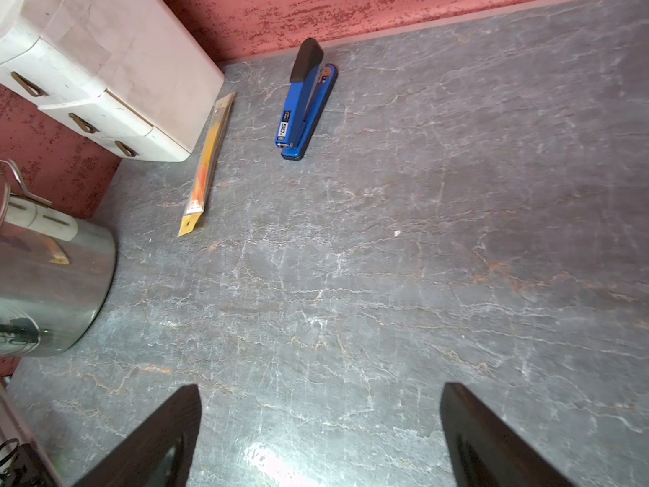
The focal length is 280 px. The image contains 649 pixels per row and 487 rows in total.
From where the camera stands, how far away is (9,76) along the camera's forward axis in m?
0.414

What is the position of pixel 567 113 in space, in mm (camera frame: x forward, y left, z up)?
(275, -232, 116)

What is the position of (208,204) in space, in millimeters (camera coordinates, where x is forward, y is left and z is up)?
(455, 191, 59)

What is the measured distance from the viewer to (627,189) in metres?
0.237

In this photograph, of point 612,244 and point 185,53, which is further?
point 185,53

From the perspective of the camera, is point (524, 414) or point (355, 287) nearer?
point (524, 414)

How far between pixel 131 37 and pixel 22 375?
60.7 centimetres

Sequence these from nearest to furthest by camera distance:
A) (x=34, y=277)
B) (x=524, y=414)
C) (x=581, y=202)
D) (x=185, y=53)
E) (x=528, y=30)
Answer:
(x=524, y=414) < (x=581, y=202) < (x=528, y=30) < (x=34, y=277) < (x=185, y=53)

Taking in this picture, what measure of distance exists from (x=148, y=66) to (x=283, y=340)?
0.447 meters

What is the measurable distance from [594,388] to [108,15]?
657 mm

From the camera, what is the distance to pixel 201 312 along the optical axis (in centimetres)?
38.8

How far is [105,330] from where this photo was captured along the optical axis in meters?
0.460

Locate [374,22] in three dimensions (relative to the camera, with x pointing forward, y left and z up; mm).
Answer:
(440, -78, 321)

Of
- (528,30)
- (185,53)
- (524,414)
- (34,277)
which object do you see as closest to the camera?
(524,414)

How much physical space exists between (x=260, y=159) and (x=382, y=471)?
1.285 feet

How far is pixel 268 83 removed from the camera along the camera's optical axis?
19.44 inches

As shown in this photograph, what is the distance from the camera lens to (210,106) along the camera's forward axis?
1.771ft

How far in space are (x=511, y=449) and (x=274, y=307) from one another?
0.298m

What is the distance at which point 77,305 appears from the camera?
45.5 centimetres

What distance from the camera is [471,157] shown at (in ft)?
0.983

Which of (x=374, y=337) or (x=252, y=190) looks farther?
(x=252, y=190)

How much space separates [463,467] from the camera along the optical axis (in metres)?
0.085

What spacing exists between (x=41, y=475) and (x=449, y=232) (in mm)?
642
